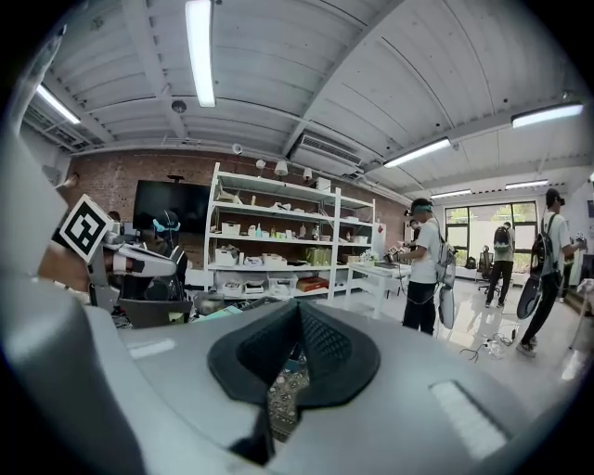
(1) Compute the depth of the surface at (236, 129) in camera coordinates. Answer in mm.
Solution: 1963 millimetres.
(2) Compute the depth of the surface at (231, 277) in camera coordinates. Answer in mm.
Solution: 2189 millimetres.
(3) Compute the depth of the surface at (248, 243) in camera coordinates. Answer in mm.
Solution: 2346 millimetres.
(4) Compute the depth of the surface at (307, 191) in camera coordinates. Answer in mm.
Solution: 2189 millimetres.
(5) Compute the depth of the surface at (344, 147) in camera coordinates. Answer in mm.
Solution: 2336 millimetres.
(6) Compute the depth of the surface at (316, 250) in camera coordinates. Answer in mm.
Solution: 2184 millimetres.
